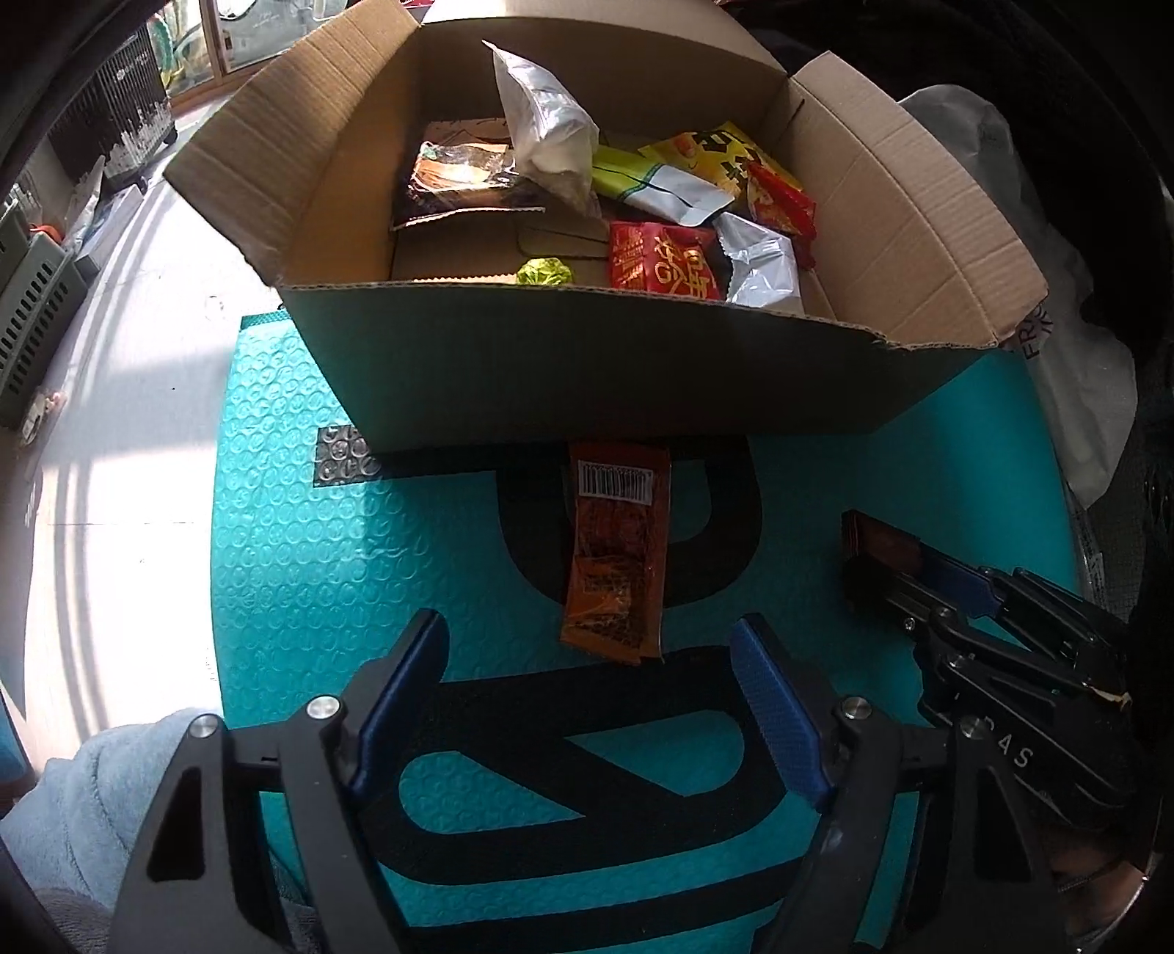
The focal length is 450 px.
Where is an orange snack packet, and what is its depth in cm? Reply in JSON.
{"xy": [613, 607], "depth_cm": 14.1}
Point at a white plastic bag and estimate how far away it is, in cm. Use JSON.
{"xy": [552, 130], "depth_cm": 14.3}
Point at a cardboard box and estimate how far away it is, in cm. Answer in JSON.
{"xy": [295, 170], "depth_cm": 6.9}
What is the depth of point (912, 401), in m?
0.155
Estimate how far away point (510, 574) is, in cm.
14.6
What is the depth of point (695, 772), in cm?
13.6
